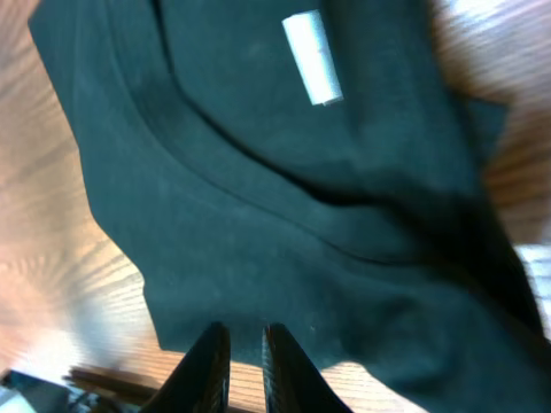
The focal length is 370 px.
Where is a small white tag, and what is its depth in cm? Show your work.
Position in the image: (313, 57)
Edge pixels: (296, 64), (330, 52)
Size in pixels = √((330 − 296)² + (64 − 52)²) = 36 px
Physical size ≈ 1.3 cm
Distance from the camera = focal length × physical size / size in pixels = 370 × 1.3 / 36 = 13.4 cm
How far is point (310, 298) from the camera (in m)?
0.163
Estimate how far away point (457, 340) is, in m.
0.126
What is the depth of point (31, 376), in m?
0.793
